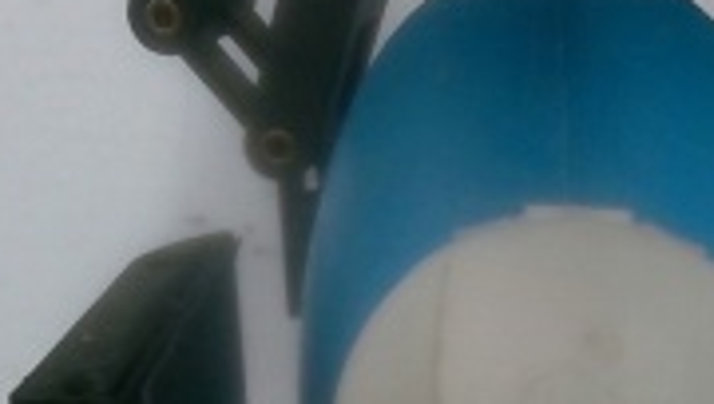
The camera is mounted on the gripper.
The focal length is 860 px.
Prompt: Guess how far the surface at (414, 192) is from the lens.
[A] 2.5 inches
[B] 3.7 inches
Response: A

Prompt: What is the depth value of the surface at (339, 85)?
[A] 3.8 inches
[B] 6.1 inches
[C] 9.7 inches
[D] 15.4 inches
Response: A

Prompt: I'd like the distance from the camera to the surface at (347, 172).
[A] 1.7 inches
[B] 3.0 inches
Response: B

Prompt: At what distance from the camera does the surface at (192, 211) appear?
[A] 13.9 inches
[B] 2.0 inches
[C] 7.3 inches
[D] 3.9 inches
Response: A

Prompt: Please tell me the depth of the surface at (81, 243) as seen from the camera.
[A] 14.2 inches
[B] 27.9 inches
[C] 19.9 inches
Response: A

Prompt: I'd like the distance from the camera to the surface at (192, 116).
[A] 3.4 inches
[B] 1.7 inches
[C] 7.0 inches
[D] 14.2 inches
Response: D

